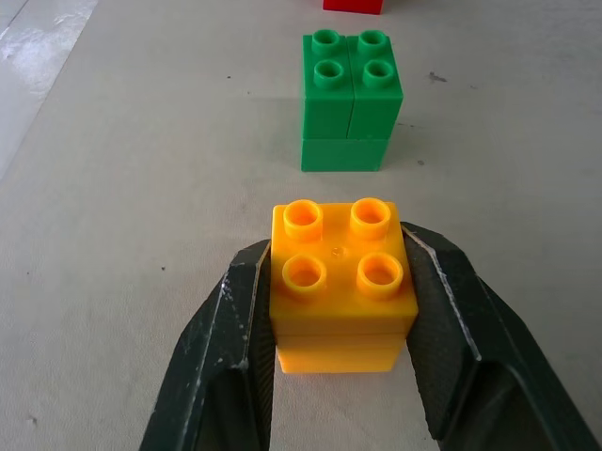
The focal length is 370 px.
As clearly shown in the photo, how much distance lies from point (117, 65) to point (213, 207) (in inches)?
3.43

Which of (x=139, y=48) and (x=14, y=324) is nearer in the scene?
(x=14, y=324)

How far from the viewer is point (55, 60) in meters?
0.16

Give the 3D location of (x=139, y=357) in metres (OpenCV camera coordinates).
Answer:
(-0.044, 0.036, 0.101)

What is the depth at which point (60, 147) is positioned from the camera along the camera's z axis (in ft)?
0.44

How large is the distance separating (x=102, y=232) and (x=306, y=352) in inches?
3.06

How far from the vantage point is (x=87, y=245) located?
118mm

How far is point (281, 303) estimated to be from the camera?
7.8cm

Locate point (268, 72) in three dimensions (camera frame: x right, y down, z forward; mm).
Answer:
(-14, -65, 155)

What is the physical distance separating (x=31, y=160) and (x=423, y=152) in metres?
0.14

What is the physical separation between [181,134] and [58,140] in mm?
45

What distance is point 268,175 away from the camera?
130mm

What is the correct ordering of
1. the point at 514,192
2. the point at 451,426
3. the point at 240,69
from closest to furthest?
the point at 451,426 < the point at 514,192 < the point at 240,69

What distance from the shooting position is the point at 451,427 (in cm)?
6.7

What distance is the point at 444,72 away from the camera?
0.16 m

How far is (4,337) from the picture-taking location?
0.10m

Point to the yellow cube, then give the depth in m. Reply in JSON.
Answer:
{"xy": [340, 287], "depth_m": 0.080}

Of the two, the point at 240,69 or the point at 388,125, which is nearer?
the point at 388,125
